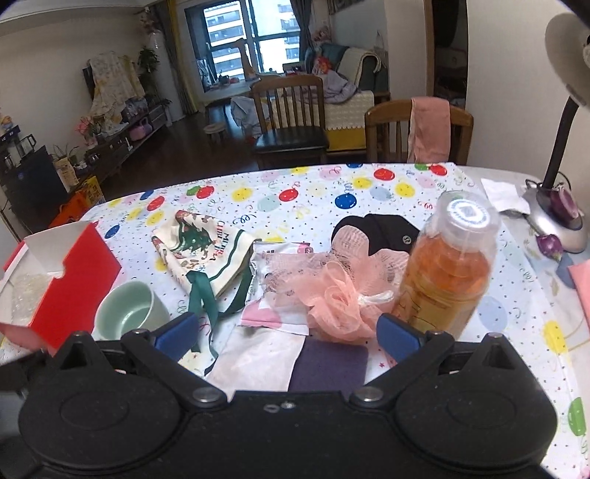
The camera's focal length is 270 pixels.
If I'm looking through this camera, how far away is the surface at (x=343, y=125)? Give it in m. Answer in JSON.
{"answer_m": 1.701}
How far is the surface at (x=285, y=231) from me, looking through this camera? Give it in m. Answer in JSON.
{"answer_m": 0.435}
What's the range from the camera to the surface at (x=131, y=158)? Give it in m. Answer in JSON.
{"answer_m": 3.172}
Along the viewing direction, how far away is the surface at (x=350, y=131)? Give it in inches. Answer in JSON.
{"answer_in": 68.2}
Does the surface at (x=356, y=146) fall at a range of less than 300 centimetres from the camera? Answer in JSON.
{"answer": true}
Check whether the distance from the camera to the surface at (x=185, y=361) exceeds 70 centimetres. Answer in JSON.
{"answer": false}
